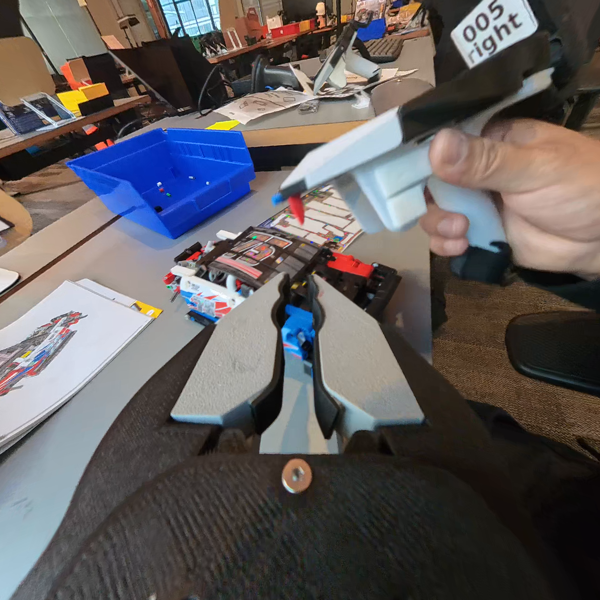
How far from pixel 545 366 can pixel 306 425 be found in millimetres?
218

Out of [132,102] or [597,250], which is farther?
[132,102]

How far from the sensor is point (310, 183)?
0.427 ft

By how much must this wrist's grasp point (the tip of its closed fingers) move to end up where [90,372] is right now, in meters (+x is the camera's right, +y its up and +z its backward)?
(-0.214, -0.090, -0.106)

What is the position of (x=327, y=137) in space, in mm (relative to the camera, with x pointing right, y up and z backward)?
(52, 310, -481)

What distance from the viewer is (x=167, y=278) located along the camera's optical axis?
1.001 ft

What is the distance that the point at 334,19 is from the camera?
4520 millimetres

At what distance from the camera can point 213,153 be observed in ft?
1.672

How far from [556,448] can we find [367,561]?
327 mm

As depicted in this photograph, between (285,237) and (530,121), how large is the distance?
0.187m

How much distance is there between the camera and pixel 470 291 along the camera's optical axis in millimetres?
1099

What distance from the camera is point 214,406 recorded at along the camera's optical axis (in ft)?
0.219

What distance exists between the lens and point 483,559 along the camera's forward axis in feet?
0.132

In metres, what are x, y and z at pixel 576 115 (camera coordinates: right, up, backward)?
(0.784, 0.524, -0.714)

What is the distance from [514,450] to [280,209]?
43.0 centimetres

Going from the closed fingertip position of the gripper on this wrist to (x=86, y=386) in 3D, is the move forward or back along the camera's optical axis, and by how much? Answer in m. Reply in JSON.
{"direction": "forward", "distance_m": 0.098}

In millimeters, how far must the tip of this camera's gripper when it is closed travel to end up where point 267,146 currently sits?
517

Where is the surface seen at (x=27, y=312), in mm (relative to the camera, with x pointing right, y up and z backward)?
(-370, -16, -342)

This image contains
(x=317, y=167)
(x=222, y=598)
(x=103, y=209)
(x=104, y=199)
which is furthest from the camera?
(x=103, y=209)

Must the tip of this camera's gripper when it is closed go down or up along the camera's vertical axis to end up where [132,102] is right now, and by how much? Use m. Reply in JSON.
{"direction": "up", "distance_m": 1.302}

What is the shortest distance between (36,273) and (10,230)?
7.3 cm

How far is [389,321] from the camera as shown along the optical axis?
24.8 centimetres

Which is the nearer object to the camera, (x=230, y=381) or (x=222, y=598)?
(x=222, y=598)

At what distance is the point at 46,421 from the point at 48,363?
72 millimetres

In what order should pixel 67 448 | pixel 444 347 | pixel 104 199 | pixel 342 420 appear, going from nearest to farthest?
pixel 342 420 → pixel 67 448 → pixel 104 199 → pixel 444 347

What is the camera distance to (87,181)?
1.588ft

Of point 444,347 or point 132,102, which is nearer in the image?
point 444,347
